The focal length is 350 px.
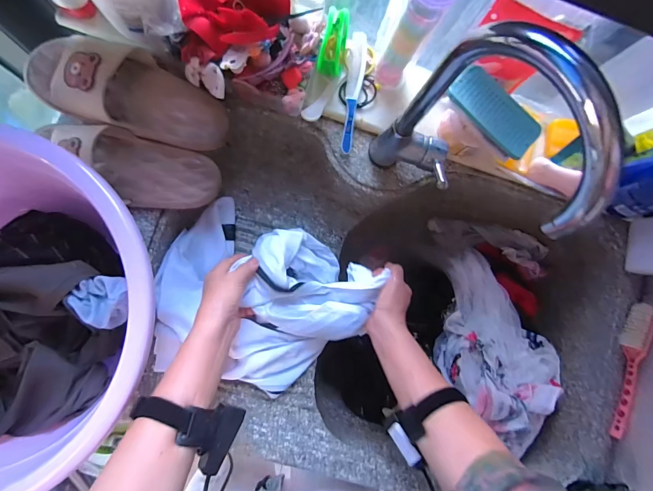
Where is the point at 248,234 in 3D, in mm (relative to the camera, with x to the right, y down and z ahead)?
(-137, -20, 608)

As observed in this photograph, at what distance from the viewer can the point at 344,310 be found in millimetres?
495

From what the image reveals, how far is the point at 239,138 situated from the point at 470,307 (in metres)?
0.55

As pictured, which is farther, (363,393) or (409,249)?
(409,249)

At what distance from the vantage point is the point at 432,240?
2.370 feet

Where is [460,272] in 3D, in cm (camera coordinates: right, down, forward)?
(27.4, 5.6, 70.5)

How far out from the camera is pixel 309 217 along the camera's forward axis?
63.8 cm

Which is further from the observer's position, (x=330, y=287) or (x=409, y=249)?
(x=409, y=249)

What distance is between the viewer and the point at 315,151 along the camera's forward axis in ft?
2.09

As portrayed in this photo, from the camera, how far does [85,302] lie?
1.274 feet

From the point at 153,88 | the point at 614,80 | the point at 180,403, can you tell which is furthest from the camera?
the point at 614,80

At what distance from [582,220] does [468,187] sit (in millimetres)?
373

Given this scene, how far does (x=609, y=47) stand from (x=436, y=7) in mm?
357

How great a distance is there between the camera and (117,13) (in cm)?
46.2

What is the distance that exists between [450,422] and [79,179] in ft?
1.54

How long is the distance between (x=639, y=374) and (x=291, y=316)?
573 mm

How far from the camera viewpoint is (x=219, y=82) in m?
0.47

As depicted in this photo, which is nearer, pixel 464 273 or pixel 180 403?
pixel 180 403

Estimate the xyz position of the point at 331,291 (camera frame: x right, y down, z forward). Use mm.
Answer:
(8, 68, 510)

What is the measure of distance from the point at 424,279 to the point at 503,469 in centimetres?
42.8

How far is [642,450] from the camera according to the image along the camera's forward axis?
0.53 m

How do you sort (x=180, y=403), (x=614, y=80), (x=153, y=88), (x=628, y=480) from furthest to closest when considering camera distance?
1. (x=614, y=80)
2. (x=628, y=480)
3. (x=153, y=88)
4. (x=180, y=403)

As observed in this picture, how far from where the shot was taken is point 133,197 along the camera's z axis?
496 millimetres
